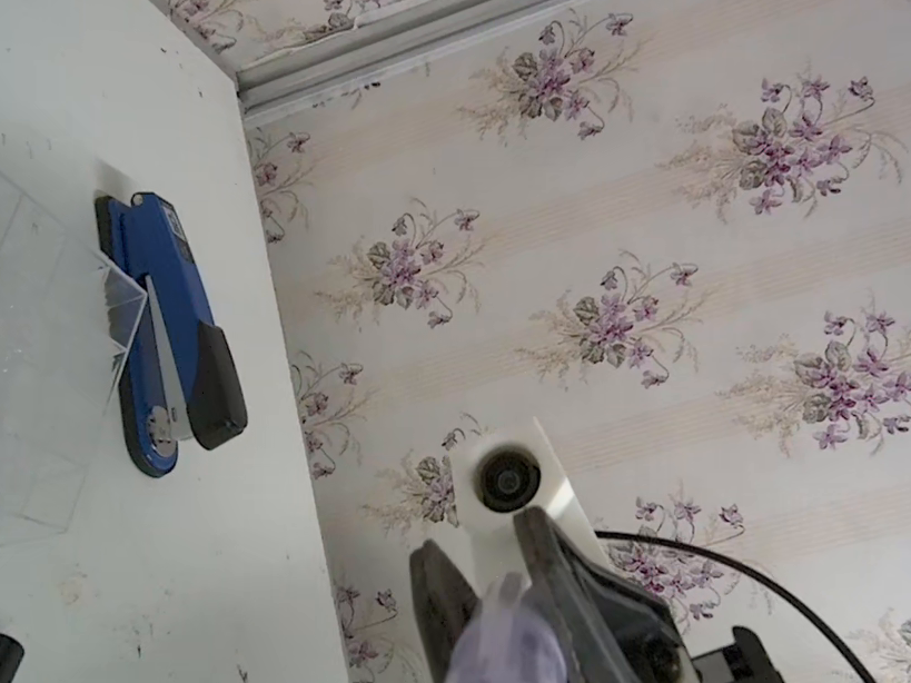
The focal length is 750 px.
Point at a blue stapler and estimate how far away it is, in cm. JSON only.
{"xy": [179, 387], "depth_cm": 42.9}
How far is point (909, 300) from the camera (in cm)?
67.6
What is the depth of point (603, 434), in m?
0.72
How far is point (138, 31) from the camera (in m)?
0.54
